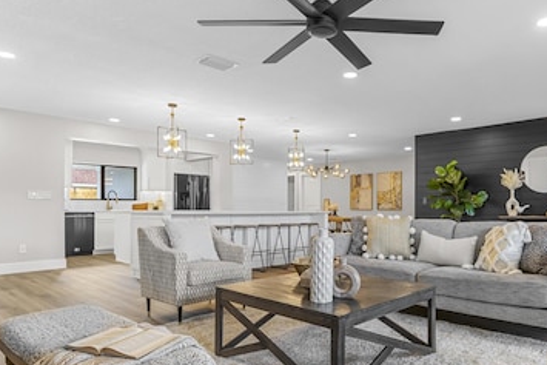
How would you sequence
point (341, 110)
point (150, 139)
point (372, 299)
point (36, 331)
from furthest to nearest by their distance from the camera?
point (150, 139) → point (341, 110) → point (372, 299) → point (36, 331)

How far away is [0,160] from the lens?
22.1 feet

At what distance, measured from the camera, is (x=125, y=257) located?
24.9 ft

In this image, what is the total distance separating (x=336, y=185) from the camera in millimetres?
13482

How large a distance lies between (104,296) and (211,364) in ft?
12.4

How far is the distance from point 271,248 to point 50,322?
4853 millimetres

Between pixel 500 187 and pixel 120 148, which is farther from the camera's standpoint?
pixel 120 148

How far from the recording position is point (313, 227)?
7.17 metres

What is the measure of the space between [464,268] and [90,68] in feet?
13.7

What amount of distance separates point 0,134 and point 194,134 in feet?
10.2

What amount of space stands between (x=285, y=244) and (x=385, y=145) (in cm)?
409

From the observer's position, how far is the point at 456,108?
5.85 metres

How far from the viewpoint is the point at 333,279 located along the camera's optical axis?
2.38 metres

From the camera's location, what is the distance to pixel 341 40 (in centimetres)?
266

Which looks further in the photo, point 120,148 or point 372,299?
point 120,148

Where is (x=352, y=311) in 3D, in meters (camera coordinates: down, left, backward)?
(0.66, -0.41, -2.09)

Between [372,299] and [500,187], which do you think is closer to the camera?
[372,299]

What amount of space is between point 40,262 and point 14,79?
3.13m

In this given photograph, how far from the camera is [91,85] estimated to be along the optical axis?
5286mm

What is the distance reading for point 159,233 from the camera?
407cm

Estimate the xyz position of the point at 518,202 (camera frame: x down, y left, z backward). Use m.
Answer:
(0.33, -4.01, -6.43)

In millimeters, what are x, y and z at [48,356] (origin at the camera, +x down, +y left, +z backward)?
(593, 749, -1502)

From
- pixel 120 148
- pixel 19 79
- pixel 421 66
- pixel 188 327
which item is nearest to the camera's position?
pixel 188 327
